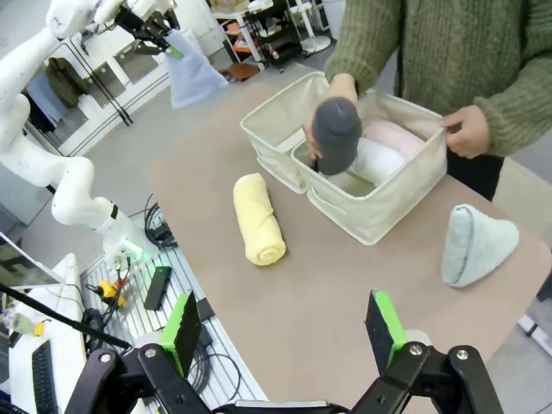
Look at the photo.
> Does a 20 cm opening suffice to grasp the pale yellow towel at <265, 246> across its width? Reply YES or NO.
YES
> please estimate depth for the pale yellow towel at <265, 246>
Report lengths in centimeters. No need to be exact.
63 cm
